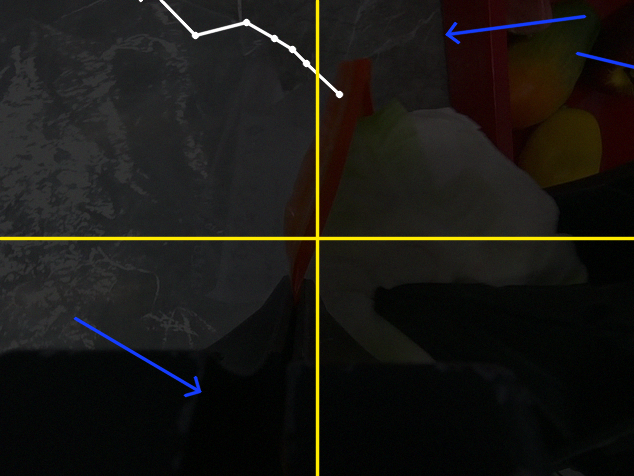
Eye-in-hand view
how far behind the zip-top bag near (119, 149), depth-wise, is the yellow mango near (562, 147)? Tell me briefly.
Something like 4.3 cm.
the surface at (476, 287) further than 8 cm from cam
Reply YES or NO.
YES.
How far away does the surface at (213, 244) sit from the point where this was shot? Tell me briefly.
Around 29.9 cm.
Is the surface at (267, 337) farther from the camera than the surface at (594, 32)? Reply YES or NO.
NO.
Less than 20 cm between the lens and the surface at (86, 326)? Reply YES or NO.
NO.
